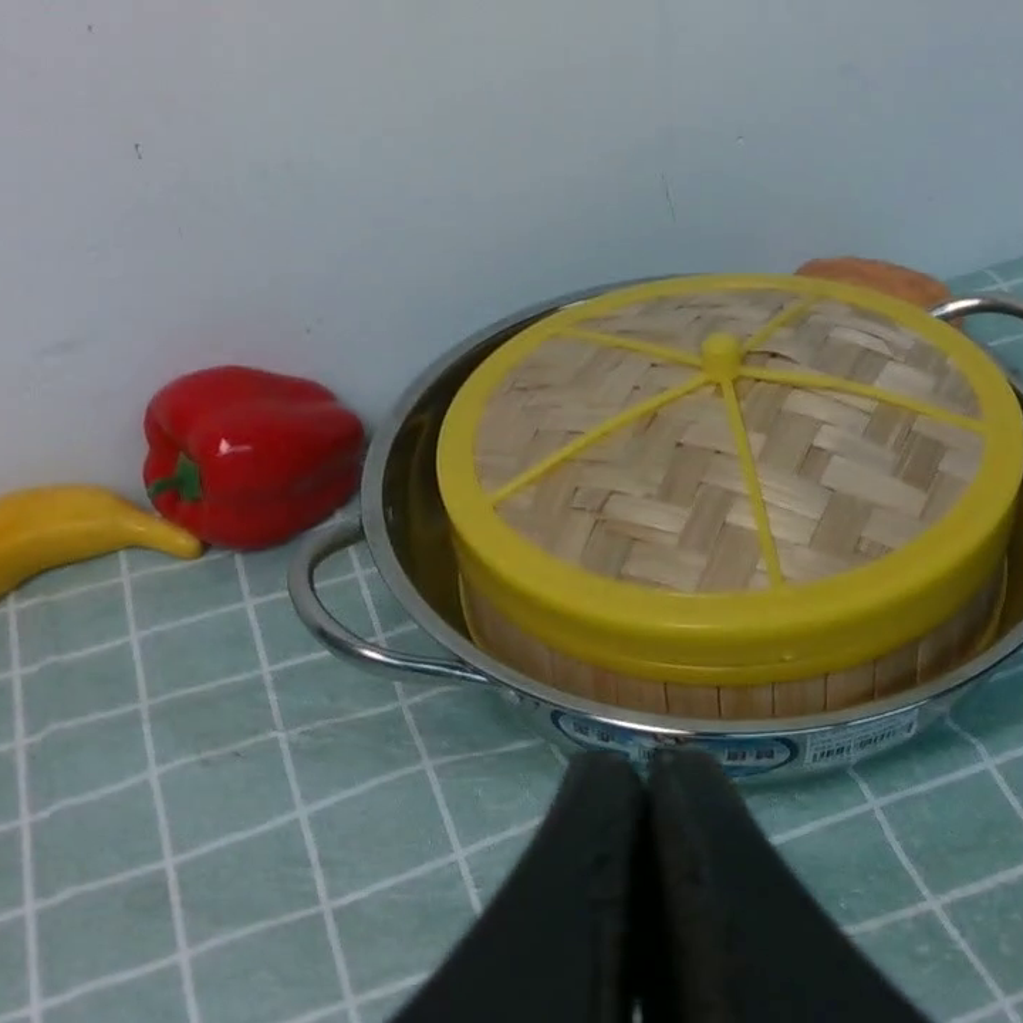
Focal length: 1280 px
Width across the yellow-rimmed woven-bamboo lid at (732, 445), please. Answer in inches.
8.0in.
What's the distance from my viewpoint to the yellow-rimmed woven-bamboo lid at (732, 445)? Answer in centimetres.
44.1cm.
